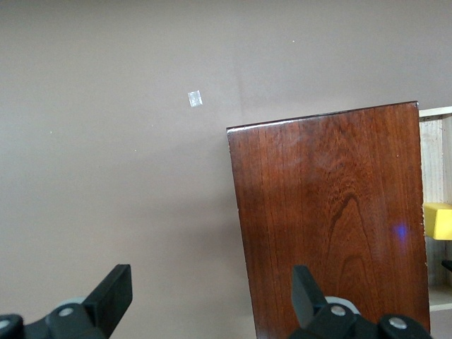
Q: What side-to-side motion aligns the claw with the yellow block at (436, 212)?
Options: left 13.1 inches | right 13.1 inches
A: right 13.1 inches
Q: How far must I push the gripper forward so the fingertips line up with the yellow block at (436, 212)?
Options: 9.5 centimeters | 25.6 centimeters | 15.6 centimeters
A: 25.6 centimeters
